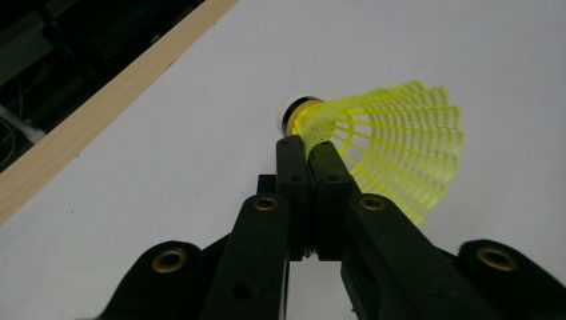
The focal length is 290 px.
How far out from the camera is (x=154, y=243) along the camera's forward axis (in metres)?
0.195

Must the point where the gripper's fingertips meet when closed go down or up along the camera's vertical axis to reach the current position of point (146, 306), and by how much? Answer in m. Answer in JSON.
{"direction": "down", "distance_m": 0.018}

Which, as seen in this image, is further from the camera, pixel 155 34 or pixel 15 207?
pixel 155 34

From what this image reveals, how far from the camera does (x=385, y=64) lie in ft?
0.817

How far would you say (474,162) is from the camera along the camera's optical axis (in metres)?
0.184

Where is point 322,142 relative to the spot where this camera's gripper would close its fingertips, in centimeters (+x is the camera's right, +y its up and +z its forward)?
(0.5, 1.3, 0.1)

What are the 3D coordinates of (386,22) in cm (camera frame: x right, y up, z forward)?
(10.3, 13.4, 28.1)

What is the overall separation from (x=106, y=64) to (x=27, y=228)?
770mm

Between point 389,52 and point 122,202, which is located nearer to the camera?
point 122,202

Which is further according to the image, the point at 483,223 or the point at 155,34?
the point at 155,34

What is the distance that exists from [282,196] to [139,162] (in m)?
0.201

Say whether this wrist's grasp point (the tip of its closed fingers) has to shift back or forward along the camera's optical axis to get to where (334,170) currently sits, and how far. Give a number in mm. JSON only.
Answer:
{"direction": "back", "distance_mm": 23}

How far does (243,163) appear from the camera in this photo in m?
0.218

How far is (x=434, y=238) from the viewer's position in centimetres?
16.3

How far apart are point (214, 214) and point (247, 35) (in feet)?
0.675

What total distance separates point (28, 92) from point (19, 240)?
173.5 cm

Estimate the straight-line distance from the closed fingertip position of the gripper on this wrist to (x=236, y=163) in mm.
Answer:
116

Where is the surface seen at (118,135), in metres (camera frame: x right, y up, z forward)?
(-0.150, 0.022, 0.264)

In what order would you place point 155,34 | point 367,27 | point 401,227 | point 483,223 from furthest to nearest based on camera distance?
point 155,34 → point 367,27 → point 483,223 → point 401,227

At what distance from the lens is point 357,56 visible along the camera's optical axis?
26.1cm

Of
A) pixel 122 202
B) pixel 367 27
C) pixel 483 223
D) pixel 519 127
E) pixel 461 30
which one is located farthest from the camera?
pixel 367 27

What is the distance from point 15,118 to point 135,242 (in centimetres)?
147.7

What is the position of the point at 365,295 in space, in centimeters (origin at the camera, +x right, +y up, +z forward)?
(2.0, -3.2, 6.7)

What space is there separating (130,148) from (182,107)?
58 mm

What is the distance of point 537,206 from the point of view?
0.532ft

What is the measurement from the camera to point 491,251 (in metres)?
0.059

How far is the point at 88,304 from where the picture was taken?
0.589ft
